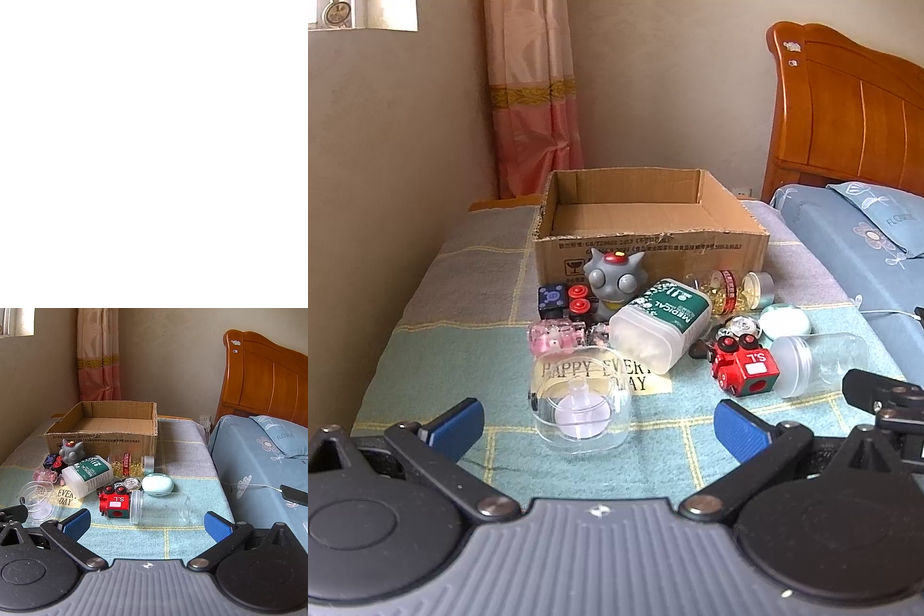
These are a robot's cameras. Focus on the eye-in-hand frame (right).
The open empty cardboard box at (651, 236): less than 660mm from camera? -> Yes
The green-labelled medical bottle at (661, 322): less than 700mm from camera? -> Yes
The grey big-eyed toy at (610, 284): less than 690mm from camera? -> Yes
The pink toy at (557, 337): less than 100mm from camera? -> No
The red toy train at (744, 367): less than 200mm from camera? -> No
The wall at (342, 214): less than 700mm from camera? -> Yes
